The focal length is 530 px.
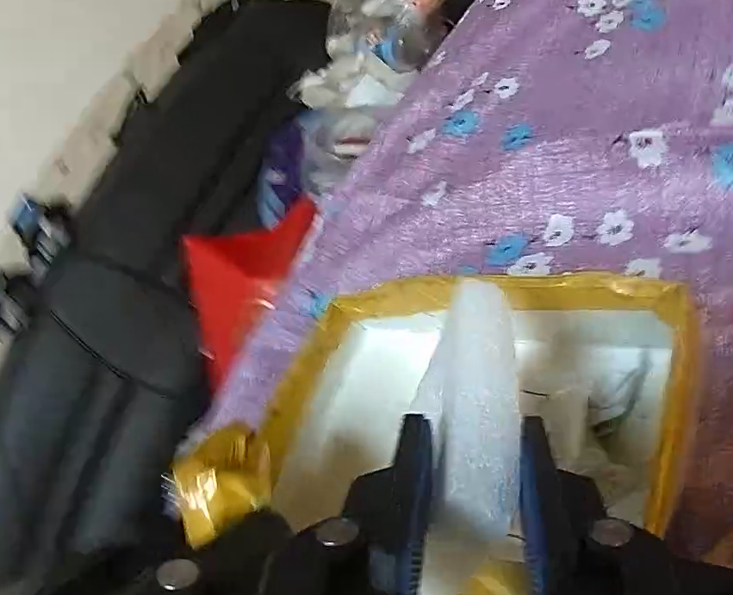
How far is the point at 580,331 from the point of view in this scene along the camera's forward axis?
183 mm

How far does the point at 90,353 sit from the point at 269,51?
2.639ft

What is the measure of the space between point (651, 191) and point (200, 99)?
1158 millimetres

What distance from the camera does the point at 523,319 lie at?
0.20 m

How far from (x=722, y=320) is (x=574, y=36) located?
256mm

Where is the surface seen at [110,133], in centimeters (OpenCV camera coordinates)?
(-66.6, -40.2, 119.8)

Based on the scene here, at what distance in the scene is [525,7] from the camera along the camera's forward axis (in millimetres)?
385

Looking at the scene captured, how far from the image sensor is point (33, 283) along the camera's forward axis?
1.04 meters

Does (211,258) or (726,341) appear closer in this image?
(726,341)

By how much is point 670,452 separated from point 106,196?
1.19 meters

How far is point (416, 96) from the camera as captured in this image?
40.0cm

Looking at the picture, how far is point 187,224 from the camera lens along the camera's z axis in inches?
43.31

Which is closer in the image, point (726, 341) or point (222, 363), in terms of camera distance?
point (726, 341)

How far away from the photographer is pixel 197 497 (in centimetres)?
15.5

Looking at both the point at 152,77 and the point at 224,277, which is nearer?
the point at 224,277

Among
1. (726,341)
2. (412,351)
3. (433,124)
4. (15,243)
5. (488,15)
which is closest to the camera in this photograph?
(726,341)

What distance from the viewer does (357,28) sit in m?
1.09

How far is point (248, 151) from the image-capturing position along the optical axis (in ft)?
3.81

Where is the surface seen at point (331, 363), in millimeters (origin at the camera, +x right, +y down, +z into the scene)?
(-19, 34, 274)

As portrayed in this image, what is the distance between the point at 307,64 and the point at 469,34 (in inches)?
35.69

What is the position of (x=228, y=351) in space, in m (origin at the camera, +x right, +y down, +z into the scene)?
(-0.217, 0.083, 0.810)

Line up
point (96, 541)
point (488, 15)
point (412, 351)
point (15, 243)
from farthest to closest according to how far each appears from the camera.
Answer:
point (15, 243) > point (96, 541) > point (488, 15) > point (412, 351)

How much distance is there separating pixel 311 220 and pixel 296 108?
1.599 ft
